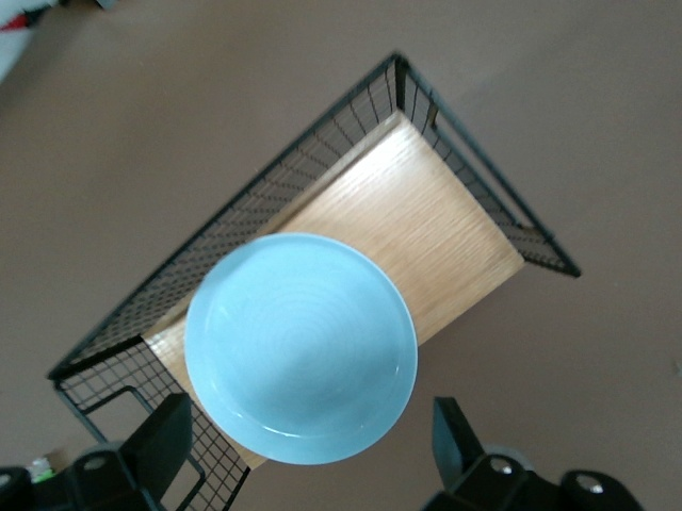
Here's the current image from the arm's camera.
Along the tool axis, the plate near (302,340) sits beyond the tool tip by 0.169 m.
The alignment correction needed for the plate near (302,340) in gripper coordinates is 0.021 m to the left and 0.027 m down.
